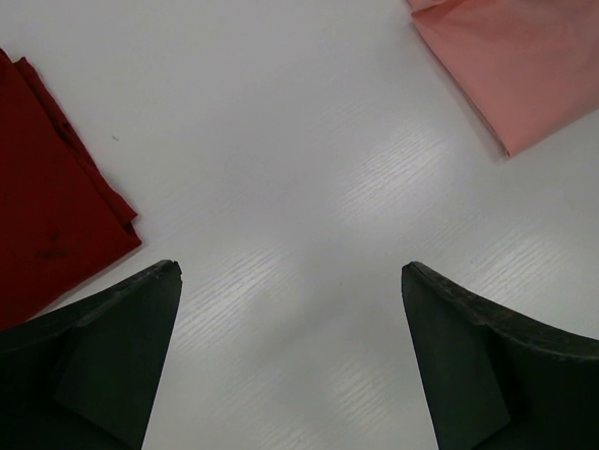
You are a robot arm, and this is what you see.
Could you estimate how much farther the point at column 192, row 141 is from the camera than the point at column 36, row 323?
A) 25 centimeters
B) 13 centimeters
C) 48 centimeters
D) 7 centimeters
A

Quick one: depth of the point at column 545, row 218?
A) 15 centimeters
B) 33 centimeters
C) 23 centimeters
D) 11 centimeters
B

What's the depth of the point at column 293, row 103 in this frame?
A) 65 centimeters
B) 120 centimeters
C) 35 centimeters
C

